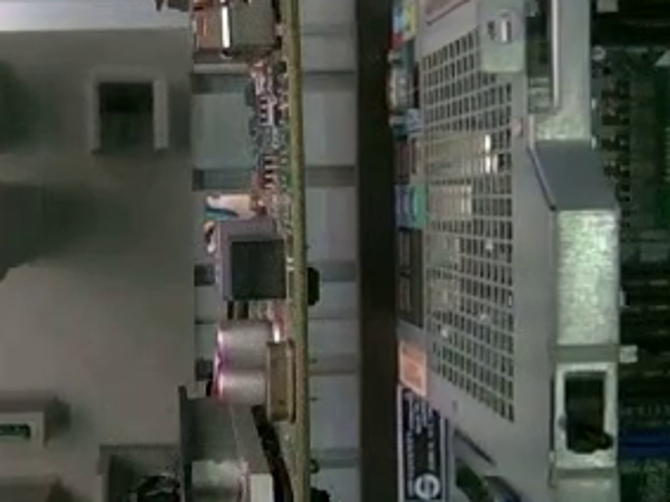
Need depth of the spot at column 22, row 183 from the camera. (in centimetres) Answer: It's roughly 36.4 centimetres from the lens.
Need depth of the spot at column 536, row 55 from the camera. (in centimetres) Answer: It's roughly 24.6 centimetres from the lens.
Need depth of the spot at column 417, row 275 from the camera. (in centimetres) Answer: It's roughly 35.1 centimetres from the lens.
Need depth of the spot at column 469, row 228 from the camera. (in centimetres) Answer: It's roughly 29.3 centimetres from the lens.
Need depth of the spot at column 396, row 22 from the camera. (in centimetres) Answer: It's roughly 36.9 centimetres from the lens.
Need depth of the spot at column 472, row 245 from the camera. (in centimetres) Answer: It's roughly 29.1 centimetres from the lens.
